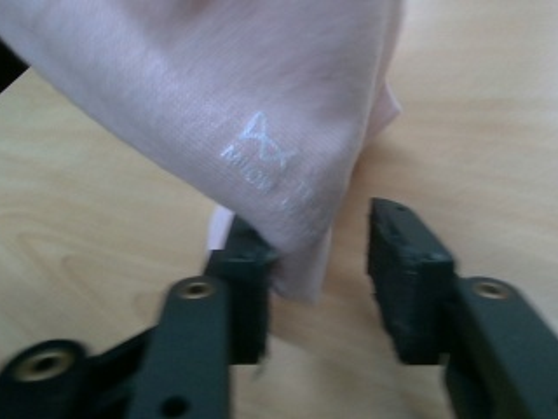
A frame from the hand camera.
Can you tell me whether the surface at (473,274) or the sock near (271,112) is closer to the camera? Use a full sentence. Between the surface at (473,274) and the sock near (271,112), the one more in the foreground is the sock near (271,112).
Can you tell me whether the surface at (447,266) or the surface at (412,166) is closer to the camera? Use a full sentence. Between the surface at (447,266) and the surface at (412,166), the one more in the foreground is the surface at (447,266).
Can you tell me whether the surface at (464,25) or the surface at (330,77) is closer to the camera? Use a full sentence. Between the surface at (464,25) and the surface at (330,77), the one more in the foreground is the surface at (330,77).
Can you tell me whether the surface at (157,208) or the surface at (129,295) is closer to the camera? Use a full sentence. Between the surface at (157,208) and the surface at (129,295), the one more in the foreground is the surface at (129,295).
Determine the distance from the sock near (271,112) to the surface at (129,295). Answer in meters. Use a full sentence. The vector from the sock near (271,112) to the surface at (129,295) has a length of 0.120 m.
